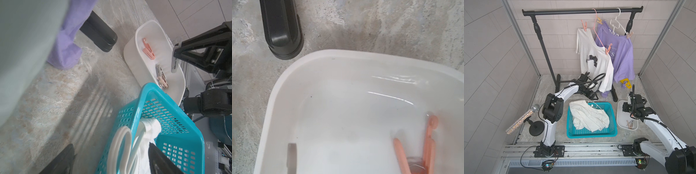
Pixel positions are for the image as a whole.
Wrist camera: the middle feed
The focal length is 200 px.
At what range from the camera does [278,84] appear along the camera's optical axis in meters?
0.150

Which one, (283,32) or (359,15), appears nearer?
(283,32)

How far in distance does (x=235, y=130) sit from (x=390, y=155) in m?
0.168

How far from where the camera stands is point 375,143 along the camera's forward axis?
21.1 centimetres

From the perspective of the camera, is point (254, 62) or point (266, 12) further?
point (254, 62)

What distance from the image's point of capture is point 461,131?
7.40 inches

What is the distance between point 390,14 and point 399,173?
0.505 feet

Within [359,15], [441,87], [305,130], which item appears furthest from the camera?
[359,15]

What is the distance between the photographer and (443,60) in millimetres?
234

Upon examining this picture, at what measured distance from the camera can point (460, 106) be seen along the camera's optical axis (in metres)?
0.183

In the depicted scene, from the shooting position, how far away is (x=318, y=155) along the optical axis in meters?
0.205

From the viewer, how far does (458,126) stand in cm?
19.1

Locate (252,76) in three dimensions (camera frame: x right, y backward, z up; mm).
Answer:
(-113, -214, 12)

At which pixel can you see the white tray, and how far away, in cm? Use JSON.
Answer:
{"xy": [327, 63], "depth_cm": 17.5}

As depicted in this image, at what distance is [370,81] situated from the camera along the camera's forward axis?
20.7cm

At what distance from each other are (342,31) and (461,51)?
120 millimetres

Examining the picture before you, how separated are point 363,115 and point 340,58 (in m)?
0.073

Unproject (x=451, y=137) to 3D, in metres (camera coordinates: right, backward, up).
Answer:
(0.083, -0.199, -0.040)
